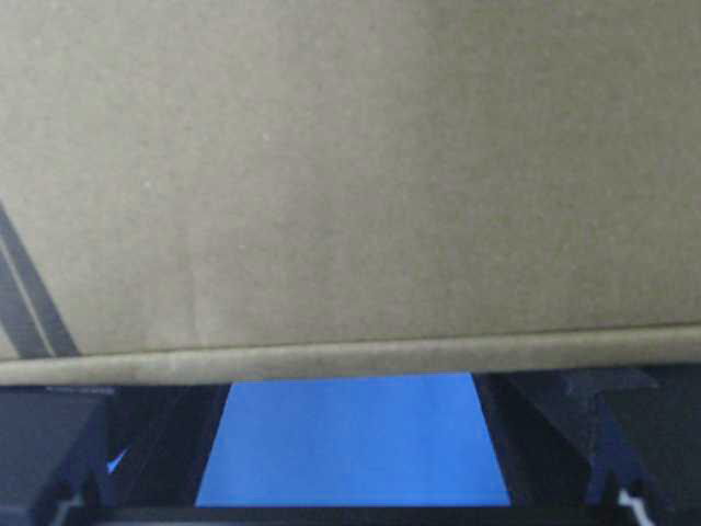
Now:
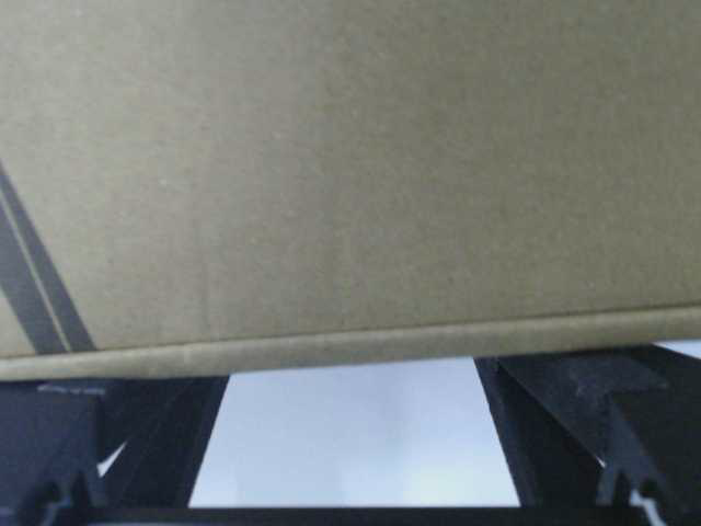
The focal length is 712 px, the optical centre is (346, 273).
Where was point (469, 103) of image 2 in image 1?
moved
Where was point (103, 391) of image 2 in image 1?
on the gripper
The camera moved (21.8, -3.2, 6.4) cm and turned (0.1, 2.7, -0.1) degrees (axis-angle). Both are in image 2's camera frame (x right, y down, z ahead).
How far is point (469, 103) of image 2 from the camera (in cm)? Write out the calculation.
Same point in image 1: it moved, so can't triangulate
Estimated depth ≈ 8.0 cm
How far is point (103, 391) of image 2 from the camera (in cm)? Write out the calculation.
Same point in image 1: it moves with the camera, so can't triangulate
Estimated depth ≈ 9.1 cm
